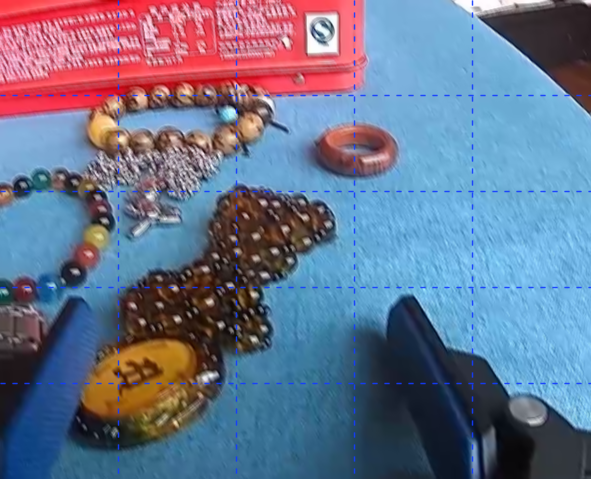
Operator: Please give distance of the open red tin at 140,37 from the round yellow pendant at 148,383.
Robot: 17.0 centimeters
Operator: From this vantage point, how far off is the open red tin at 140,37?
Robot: 22.0 centimeters
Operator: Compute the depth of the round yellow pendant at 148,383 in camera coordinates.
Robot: 11.0 centimeters
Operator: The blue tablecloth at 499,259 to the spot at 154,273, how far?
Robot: 9.9 centimeters
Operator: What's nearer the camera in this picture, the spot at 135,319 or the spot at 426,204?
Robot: the spot at 135,319
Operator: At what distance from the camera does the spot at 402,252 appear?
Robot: 15.3 centimeters
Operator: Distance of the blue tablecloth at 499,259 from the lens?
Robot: 14.9 centimeters
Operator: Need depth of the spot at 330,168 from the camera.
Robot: 18.9 centimeters
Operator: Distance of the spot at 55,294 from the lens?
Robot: 13.8 centimeters
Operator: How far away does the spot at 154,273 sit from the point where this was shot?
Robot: 13.7 centimeters
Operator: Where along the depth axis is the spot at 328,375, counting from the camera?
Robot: 12.0 centimeters
